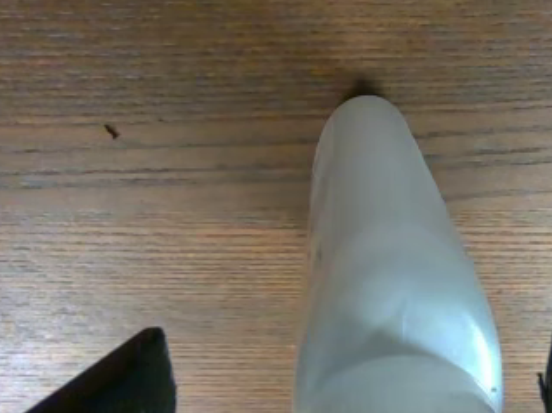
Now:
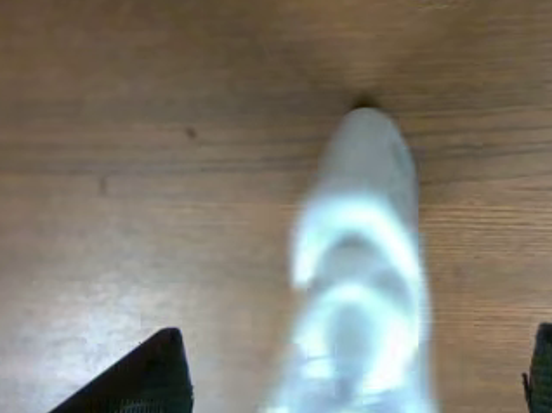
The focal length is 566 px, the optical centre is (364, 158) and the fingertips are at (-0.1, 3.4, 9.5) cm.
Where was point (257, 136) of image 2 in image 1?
[209, 135]
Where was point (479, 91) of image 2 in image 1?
[517, 77]
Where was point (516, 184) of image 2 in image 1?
out of view
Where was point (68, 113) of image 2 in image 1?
out of view
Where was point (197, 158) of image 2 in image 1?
[120, 166]
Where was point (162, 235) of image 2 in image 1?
[71, 272]
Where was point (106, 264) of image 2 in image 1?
out of view
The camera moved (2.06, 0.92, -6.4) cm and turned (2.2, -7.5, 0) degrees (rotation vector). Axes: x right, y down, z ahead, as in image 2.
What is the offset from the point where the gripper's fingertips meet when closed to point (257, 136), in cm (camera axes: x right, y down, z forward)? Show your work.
Match in image 1: (209, 135)
Lens distortion: small
With the camera's turn undone = (209, 135) rotated by (-2.2, 7.5, 0) degrees = (286, 157)
Parallax in x = 286 − 257 = 29 px
Pixels from centre = 286 − 364 = -78 px
Depth = (focal length × move right − pixels from centre × move ahead) / parallax = (566 × 2.06 − (-78) × (-6.4)) / 29 = (1165.96 − 499.2) / 29 = 666.76 / 29 = 23.0 cm
Right of the camera = (x − centre x) × depth / focal length = (257 − 364) × 23.0 / 566 = -4.3 cm
Down from the camera = (y − centre y) × depth / focal length = (136 − 158) × 23.0 / 566 = -0.9 cm
From the fingertips = (right, down, depth) − fingertips = (-4.3, -0.9, 23.0) − (-0.1, 3.4, 9.5) = (-4.2, -4.3, 13.5) cm
Would closing now pinch that exact spot? no
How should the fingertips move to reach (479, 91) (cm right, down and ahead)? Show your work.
Match in image 1: (517, 77)
Lens distortion: small
With the camera's turn undone = (517, 77) rotated by (-2.2, 7.5, 0) degrees = (599, 96)
Parallax in x = 599 − 479 = 120 px
Pixels from centre = 599 − 364 = 235 px
Depth = (focal length × move right − pixels from centre × move ahead) / parallax = (566 × 2.06 − 235 × (-6.4)) / 120 = (1165.96 − (-1504)) / 120 = 2669.96 / 120 = 22.2 cm
Right of the camera = (x − centre x) × depth / focal length = (479 − 364) × 22.2 / 566 = 4.5 cm
Down from the camera = (y − centre y) × depth / focal length = (91 − 158) × 22.2 / 566 = -2.6 cm
From the fingertips = (right, down, depth) − fingertips = (4.5, -2.6, 22.2) − (-0.1, 3.4, 9.5) = (4.6, -6.0, 12.7) cm
Would closing now pinch that exact spot? no
